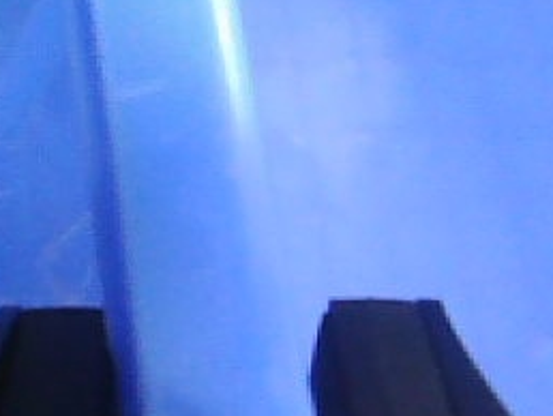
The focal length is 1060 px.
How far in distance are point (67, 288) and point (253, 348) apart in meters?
0.052

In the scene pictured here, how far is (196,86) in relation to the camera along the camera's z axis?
10.1cm

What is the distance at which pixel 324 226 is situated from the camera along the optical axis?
0.288 m

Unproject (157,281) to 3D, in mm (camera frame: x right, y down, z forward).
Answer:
(-12, 7, 105)

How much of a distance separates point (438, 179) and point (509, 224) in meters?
0.025

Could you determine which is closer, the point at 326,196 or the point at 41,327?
the point at 41,327

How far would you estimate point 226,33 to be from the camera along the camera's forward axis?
10.5 cm

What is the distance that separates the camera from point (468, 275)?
0.995 feet

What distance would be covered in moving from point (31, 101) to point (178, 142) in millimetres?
73

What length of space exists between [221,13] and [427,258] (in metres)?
0.203

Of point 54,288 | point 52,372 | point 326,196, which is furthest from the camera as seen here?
point 326,196

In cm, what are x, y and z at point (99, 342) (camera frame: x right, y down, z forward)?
(-1.7, 1.3, 10.3)

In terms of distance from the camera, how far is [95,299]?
11.4cm

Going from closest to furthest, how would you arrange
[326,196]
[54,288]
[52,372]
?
1. [52,372]
2. [54,288]
3. [326,196]

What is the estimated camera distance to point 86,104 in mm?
103

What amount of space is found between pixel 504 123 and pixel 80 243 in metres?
0.209

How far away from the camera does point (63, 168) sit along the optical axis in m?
0.147

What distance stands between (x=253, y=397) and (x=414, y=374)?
0.017 meters

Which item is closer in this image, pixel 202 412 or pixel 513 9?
pixel 202 412

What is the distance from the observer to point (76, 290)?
145 millimetres

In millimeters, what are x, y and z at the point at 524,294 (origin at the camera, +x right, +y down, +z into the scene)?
(69, 24, 308)

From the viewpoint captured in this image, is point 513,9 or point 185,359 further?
point 513,9

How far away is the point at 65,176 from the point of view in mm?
145
